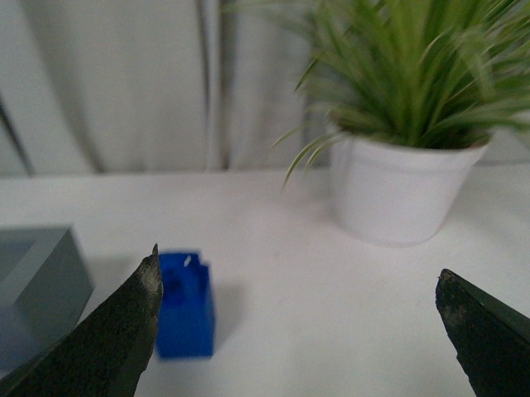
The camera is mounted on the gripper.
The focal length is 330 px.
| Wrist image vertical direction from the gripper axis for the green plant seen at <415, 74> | Up. |
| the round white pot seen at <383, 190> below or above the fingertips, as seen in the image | Above. |
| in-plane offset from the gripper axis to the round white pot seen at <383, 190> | 4.7 inches to the right, 3.9 inches down. |
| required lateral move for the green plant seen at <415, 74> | Right. |
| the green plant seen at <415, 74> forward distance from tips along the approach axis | 10.1 inches. |
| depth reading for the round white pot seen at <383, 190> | 14.1 inches. |
